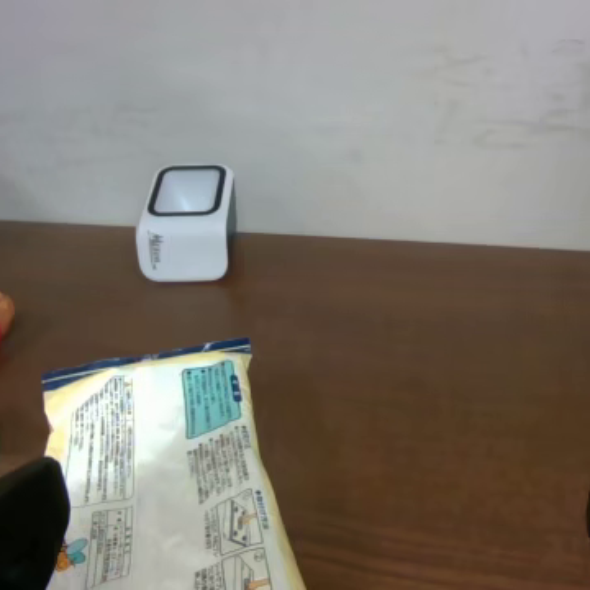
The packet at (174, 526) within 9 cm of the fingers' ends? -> No.
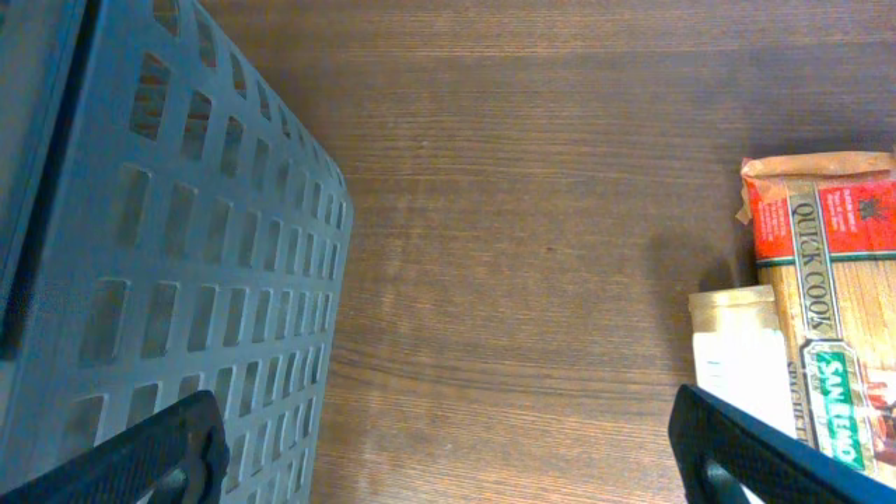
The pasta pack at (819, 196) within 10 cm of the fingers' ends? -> No.
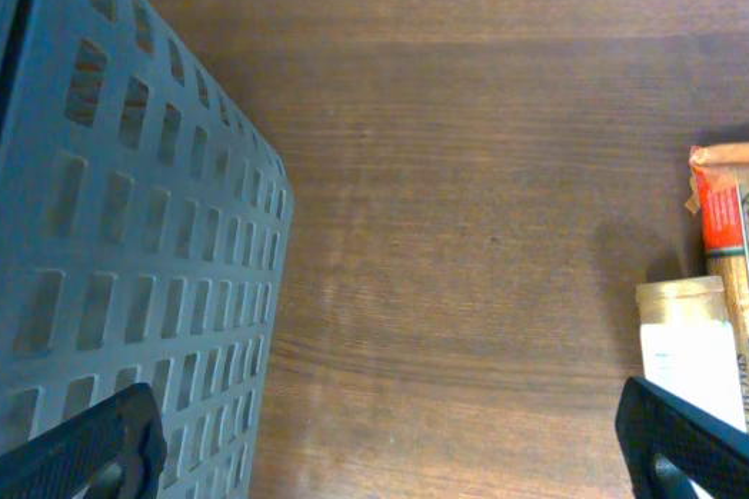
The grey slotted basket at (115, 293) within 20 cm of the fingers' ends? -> Yes.
